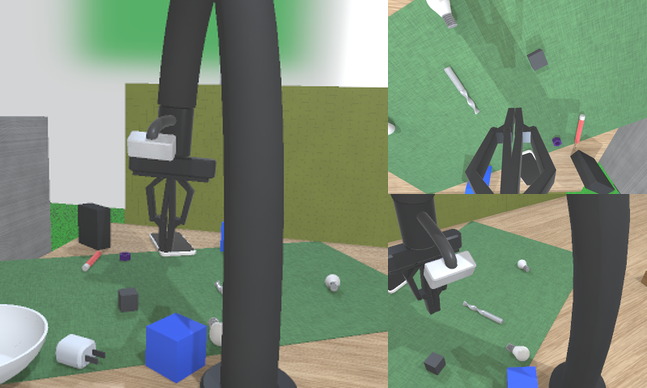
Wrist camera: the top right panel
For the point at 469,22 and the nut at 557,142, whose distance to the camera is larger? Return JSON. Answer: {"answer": "nut at 557,142"}
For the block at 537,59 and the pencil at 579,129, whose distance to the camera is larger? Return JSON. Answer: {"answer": "pencil"}
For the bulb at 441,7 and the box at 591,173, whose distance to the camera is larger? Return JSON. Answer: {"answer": "box"}
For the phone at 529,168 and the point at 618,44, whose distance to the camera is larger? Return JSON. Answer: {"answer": "phone at 529,168"}
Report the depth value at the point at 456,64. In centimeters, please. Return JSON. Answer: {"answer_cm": 21}
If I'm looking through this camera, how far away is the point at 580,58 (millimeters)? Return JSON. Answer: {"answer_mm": 208}
